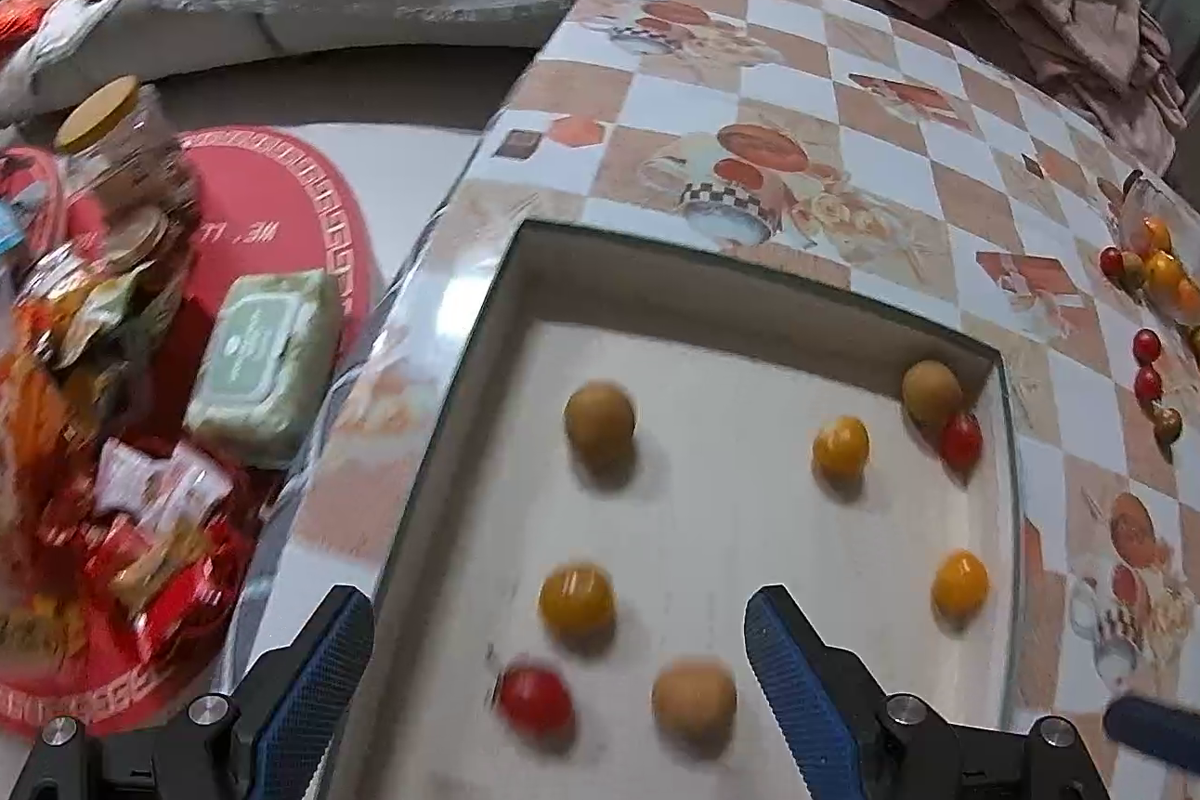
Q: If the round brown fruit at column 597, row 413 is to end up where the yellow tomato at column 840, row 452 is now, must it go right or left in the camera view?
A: right
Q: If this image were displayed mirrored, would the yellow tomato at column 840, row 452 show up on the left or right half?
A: left
